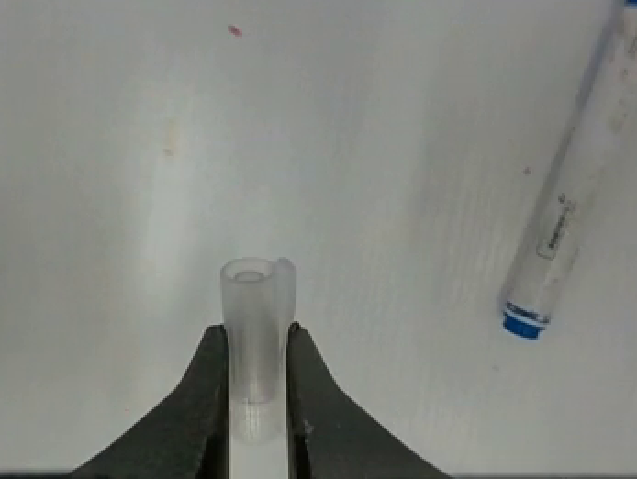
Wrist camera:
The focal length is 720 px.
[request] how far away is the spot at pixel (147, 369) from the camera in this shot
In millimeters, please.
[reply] About 278 mm.
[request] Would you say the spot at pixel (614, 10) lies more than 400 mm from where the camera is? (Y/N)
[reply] N.
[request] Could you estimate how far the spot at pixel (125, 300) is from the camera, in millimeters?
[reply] About 274 mm.
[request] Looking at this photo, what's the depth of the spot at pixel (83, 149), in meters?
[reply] About 0.265 m.
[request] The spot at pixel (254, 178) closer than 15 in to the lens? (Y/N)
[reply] Y.
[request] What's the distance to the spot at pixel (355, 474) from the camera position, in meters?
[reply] About 0.078 m.
